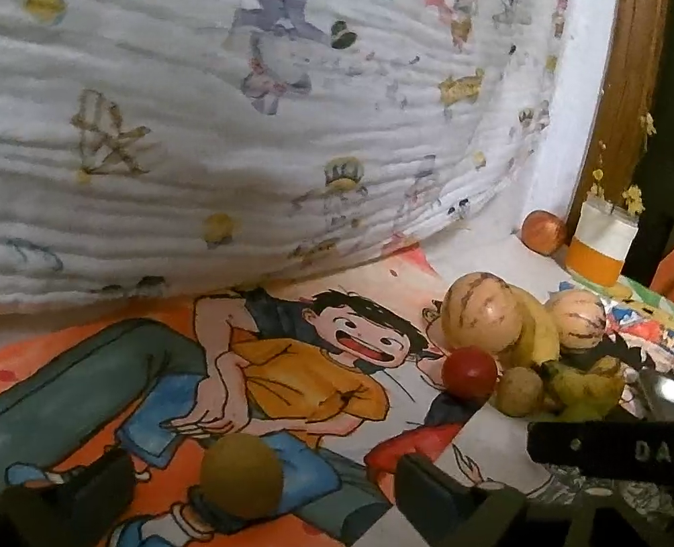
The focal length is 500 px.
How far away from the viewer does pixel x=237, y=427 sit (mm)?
185 millimeters

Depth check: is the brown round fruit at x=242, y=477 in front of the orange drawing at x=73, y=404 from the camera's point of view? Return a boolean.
True

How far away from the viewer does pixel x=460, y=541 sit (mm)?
73 millimeters

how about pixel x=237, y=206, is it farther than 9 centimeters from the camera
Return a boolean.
True

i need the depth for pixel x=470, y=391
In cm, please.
24.7 centimeters

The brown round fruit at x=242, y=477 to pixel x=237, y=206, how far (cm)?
11.5 centimeters

